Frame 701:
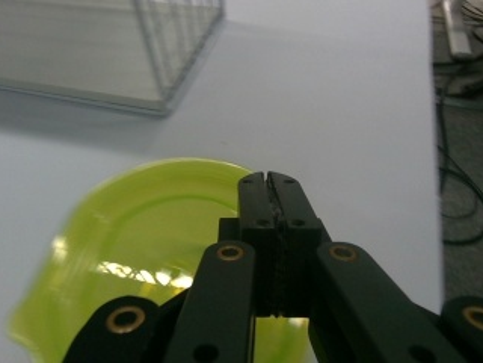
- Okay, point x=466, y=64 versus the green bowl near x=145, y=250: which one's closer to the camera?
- The green bowl near x=145, y=250.
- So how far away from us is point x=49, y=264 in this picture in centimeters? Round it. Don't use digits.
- Twenty centimetres.
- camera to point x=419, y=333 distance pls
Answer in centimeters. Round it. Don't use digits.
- Five centimetres.
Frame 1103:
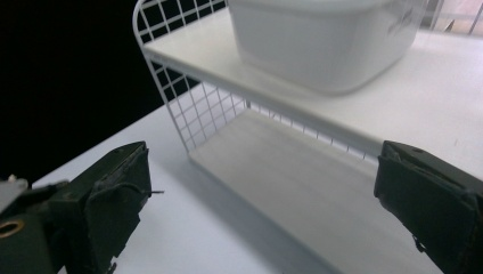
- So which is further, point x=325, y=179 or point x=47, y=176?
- Point x=47, y=176.
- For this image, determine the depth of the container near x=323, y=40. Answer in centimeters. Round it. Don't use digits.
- Fifteen centimetres.
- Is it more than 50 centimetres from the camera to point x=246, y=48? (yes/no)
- No.
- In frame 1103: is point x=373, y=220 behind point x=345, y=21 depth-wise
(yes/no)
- Yes.
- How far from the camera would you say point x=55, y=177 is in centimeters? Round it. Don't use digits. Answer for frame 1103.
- Forty-five centimetres.
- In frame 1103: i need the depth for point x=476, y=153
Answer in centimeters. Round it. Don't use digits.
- Twelve centimetres.
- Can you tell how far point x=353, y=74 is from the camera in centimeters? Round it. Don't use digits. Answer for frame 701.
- Twenty-eight centimetres.
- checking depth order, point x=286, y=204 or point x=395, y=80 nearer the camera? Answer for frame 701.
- Point x=286, y=204.
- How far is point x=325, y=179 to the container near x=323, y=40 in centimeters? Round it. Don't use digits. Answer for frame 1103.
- Twenty-three centimetres.
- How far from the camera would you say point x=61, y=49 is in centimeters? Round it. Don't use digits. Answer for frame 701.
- Thirty-one centimetres.
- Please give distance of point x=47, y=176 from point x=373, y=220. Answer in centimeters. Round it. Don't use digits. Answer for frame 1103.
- Fifty-five centimetres.
